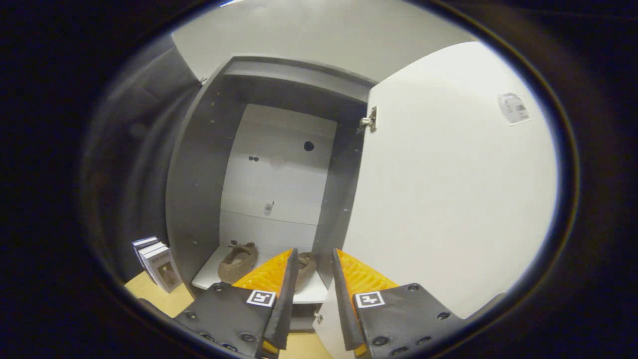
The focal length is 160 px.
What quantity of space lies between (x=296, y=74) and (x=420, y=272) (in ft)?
1.49

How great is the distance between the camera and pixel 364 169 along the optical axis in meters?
0.31

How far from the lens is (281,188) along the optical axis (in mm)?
550

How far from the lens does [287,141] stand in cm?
55.6

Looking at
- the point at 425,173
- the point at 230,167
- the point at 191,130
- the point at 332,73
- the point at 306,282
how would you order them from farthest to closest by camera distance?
the point at 230,167 → the point at 306,282 → the point at 332,73 → the point at 191,130 → the point at 425,173

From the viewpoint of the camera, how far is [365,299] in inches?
2.48

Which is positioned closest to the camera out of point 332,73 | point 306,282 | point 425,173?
point 425,173

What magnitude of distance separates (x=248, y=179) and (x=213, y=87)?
1.204 ft

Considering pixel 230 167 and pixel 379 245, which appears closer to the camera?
pixel 379 245

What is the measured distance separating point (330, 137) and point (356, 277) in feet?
1.89

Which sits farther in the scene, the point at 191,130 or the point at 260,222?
the point at 260,222

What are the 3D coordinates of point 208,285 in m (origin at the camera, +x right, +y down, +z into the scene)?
(-0.269, 0.270, 0.237)

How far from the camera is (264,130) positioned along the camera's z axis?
1.735 ft

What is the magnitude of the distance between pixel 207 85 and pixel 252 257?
20.02 inches

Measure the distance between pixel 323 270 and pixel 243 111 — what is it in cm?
67.1

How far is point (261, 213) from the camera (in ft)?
1.74

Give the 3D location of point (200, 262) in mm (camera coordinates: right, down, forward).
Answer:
(-326, 232, 294)

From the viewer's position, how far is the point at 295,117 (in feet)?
1.83

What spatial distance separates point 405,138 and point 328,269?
0.40 meters

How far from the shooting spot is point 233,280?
262 millimetres

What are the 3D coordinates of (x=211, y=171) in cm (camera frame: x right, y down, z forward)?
(-30.0, -4.4, 36.5)

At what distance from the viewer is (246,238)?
20.15 inches

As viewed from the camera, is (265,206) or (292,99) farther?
(265,206)
